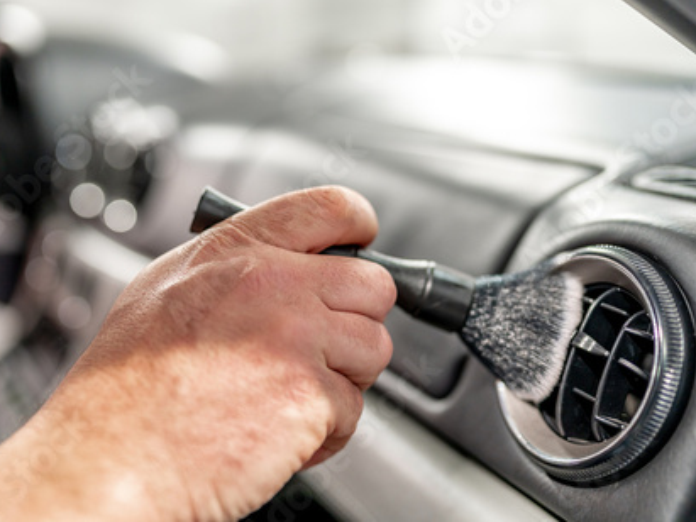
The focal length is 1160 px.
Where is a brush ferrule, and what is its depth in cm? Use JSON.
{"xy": [447, 299], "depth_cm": 53.8}
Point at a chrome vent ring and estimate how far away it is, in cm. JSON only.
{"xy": [612, 373], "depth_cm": 50.8}
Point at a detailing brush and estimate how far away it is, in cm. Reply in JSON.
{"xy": [475, 307], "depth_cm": 54.7}
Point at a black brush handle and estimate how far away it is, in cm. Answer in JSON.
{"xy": [410, 275], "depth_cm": 53.4}
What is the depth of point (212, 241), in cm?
52.8
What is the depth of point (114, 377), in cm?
48.8
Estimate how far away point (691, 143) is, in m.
0.62
